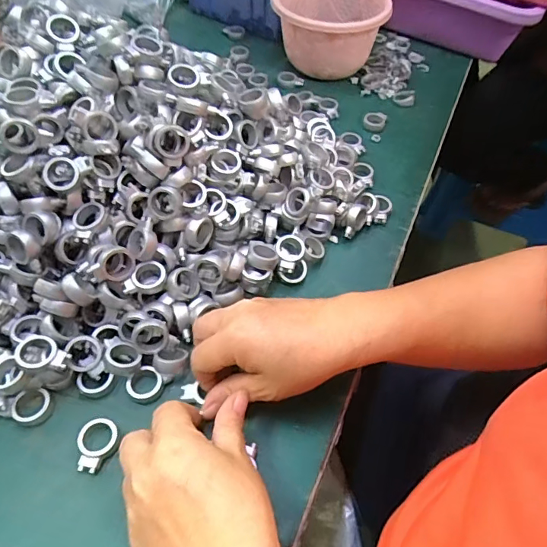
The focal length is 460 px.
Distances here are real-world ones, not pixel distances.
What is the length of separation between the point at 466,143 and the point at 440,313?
80.2 cm

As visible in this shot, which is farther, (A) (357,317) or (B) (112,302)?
(B) (112,302)

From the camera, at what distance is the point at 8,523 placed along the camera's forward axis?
11.80 inches

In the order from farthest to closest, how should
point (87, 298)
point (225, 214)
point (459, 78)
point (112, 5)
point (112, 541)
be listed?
point (112, 5) → point (459, 78) → point (225, 214) → point (87, 298) → point (112, 541)

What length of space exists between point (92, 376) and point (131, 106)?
0.230 meters

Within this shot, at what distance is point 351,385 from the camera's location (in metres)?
0.353

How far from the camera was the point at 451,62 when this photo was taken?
24.87 inches

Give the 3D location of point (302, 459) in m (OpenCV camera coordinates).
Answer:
(0.021, 0.131, 0.323)

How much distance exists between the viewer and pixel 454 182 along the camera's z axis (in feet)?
3.430

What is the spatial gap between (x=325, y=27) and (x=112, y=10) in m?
0.355

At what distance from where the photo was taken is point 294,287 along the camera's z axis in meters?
0.408

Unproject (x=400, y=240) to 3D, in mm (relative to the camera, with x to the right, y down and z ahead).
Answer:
(126, -33, 447)

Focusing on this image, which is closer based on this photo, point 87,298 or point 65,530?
point 65,530

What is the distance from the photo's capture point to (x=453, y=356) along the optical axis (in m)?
0.325

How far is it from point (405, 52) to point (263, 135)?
0.339 m

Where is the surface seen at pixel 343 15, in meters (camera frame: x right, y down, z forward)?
(0.098, -0.358, 0.623)

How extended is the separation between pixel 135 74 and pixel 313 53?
0.877 ft

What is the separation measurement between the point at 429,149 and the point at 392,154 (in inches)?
1.75

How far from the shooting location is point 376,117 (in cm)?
54.7

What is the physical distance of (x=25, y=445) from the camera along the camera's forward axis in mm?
327

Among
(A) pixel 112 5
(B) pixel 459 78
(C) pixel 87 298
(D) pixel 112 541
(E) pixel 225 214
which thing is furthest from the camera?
(A) pixel 112 5

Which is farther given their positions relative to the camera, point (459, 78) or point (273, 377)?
point (459, 78)

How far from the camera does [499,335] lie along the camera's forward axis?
0.312 m
